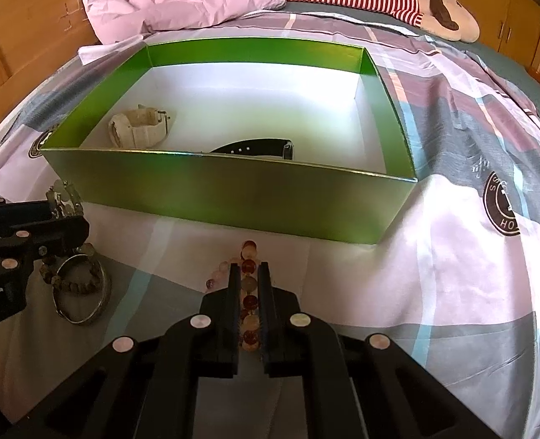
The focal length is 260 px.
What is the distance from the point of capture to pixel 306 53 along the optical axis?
0.800ft

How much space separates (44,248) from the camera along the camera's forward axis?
8.6cm

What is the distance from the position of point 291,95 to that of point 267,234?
0.191m

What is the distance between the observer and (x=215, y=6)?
44.7 centimetres

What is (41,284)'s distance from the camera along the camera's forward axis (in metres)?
0.153

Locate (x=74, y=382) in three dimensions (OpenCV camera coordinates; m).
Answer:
(-0.050, 0.044, 0.042)

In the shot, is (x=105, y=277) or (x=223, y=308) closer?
(x=223, y=308)

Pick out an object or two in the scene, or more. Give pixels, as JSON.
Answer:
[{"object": "metal bangle", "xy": [81, 289]}]

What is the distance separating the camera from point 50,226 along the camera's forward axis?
94mm

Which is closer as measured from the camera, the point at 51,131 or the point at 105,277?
the point at 105,277

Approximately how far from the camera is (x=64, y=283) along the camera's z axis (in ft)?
0.501

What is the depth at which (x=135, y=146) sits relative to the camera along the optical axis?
219mm

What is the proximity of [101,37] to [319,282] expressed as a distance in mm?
653

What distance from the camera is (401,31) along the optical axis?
478mm

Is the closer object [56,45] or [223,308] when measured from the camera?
[223,308]

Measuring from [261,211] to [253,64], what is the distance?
0.204 meters

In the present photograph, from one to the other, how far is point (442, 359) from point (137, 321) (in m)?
0.213

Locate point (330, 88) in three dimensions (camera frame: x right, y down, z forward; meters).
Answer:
(0.076, -0.157, 0.276)
